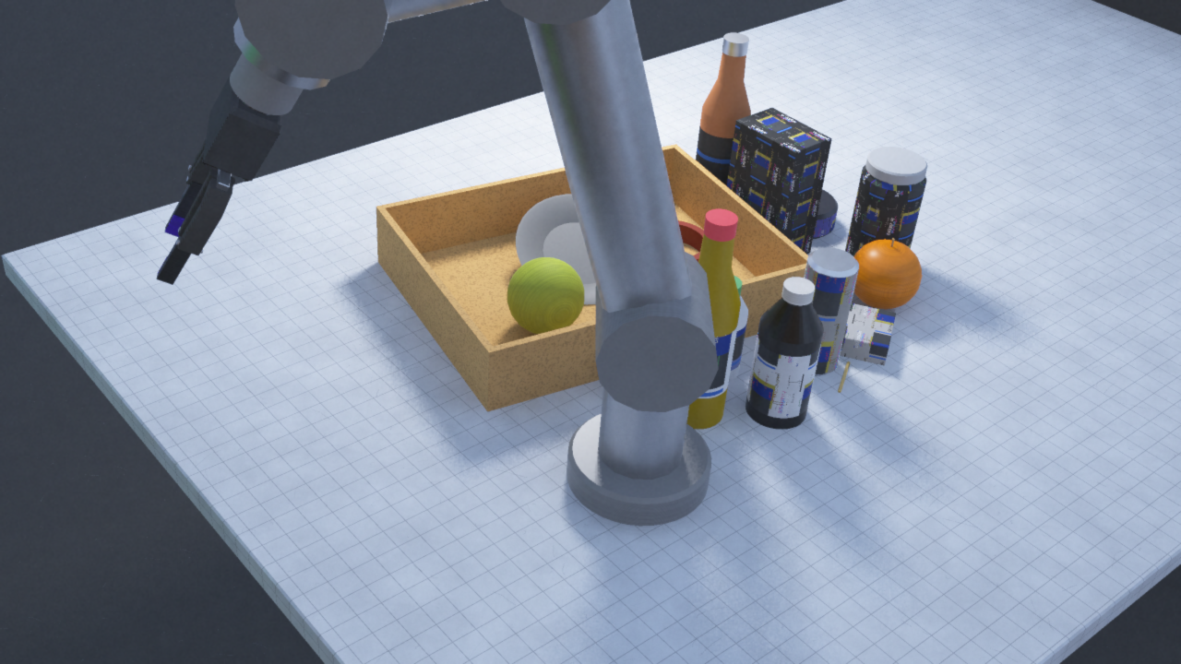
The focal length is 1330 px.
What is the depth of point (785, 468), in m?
1.303
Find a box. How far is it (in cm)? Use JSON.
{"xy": [867, 334], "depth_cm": 145.4}
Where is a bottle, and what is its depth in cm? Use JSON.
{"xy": [785, 358], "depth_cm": 129.9}
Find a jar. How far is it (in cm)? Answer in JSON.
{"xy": [888, 197], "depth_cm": 152.1}
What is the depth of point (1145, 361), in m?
1.490
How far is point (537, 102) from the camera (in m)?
1.909
